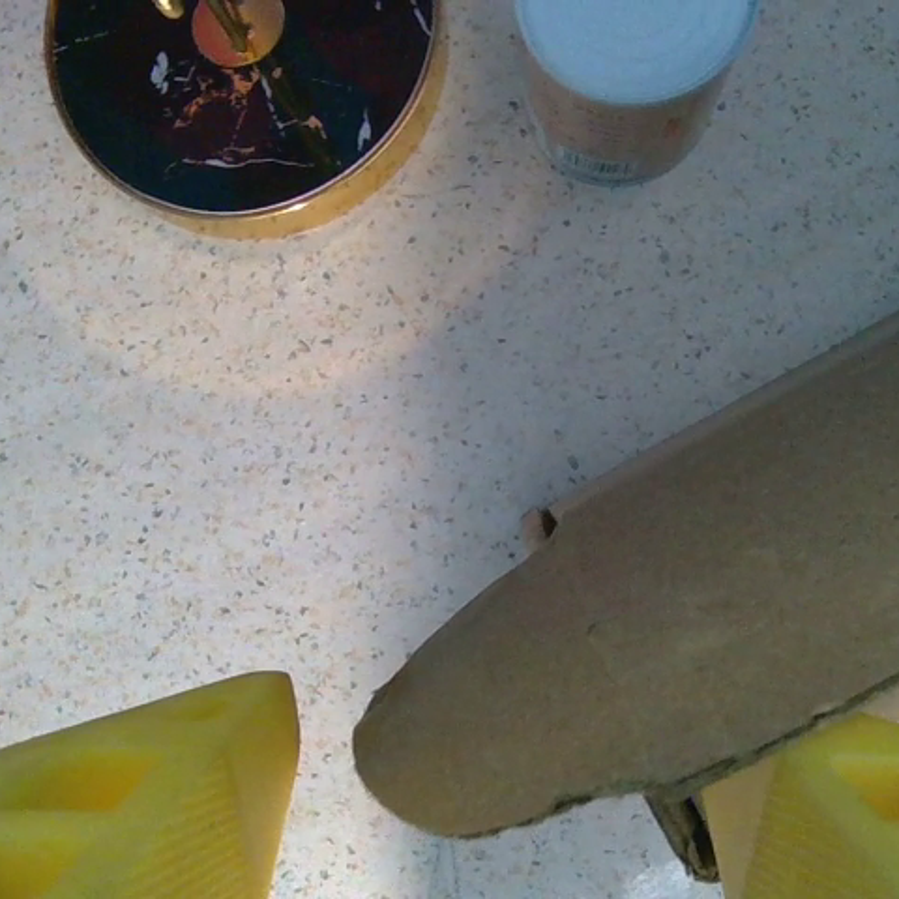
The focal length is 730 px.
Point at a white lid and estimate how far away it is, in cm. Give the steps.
Location: (617, 51)
Opposite edges: (532, 52), (736, 52)
Span in the image = 736 - 532 = 204 px
True span ≈ 6.1 cm
Distance from the camera = focal length × true span / span in the image = 730 × 6.1 / 204 = 21.8 cm
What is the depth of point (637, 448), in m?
0.272
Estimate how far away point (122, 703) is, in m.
0.281
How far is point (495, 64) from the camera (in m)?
0.286
